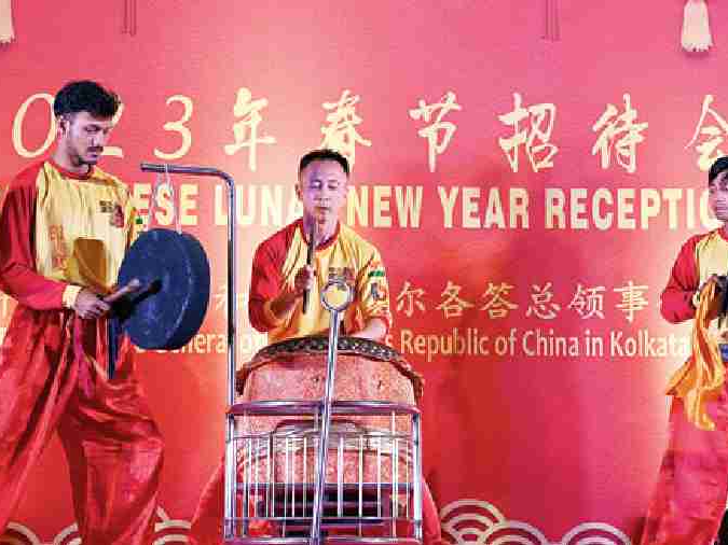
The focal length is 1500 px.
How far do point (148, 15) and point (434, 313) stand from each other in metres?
1.93

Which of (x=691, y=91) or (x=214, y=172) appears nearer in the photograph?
(x=214, y=172)

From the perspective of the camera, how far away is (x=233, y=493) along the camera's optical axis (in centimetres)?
500

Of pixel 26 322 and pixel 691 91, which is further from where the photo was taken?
pixel 691 91

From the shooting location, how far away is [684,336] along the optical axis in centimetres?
698

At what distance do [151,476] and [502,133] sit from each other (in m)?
2.33

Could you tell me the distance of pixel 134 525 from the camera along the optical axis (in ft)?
20.0

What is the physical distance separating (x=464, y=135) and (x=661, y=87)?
971 mm

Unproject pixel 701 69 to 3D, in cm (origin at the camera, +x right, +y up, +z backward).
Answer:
(160, 97, -715)

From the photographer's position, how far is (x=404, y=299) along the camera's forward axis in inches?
274

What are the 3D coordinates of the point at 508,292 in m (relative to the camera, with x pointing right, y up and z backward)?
(0.67, -0.09, -6.98)

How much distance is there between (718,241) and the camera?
6.59m

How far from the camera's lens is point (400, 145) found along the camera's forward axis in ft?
23.1

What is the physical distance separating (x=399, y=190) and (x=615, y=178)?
3.35ft

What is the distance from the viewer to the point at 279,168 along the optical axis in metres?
6.99

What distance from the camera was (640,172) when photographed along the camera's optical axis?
7.09 meters

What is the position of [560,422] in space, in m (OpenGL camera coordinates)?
(0.90, -0.69, -6.89)

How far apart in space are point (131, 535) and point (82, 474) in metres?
0.32

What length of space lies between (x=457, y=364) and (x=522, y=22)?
1660mm

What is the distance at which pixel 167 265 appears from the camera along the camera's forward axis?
550cm
